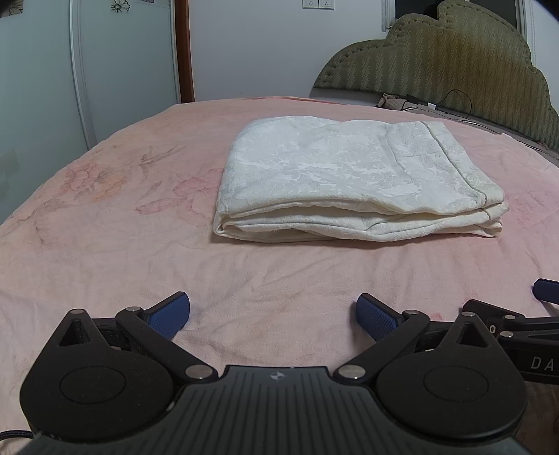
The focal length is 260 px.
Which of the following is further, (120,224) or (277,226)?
(120,224)

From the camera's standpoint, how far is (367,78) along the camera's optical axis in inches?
48.82

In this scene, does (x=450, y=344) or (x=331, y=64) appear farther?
(x=331, y=64)

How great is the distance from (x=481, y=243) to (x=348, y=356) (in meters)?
0.166

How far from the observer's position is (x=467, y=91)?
1.127 meters

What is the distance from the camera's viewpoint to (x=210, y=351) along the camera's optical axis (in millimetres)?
112

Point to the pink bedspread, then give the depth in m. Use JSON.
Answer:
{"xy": [105, 245], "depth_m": 0.166}

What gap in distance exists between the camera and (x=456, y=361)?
0.180 ft

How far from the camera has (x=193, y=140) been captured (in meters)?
0.380

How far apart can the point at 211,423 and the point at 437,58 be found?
1.777m

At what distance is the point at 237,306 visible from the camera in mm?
133

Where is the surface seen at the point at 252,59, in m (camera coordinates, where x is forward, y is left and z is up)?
(1.313, 0.133, 1.044)

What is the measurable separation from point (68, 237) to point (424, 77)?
5.649ft

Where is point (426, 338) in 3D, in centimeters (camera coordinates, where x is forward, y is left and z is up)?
(7.9, -5.5, -3.8)

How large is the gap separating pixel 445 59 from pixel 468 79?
207mm

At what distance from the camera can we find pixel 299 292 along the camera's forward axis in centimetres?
13.8

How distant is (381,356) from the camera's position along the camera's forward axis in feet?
0.215

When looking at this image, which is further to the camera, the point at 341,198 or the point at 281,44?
the point at 281,44
